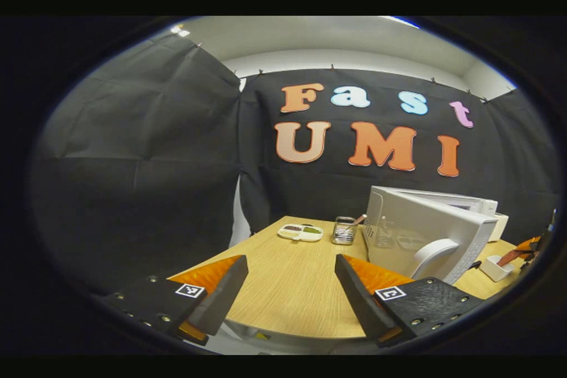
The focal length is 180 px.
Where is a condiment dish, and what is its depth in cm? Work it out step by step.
Pixel: (301, 231)
Edge pixels: (278, 231), (323, 234)
Size in pixels = √((323 − 278)² + (234 − 231)²) = 45 px
Actual size ≈ 18.0 cm
Distance from the camera = focal length × actual size / size in pixels = 180 × 18.0 / 45 = 72.0 cm
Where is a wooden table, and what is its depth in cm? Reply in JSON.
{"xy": [289, 280], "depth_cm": 35.6}
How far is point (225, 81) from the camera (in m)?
1.05
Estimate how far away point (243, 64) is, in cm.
131.3
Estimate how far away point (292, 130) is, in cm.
103.5
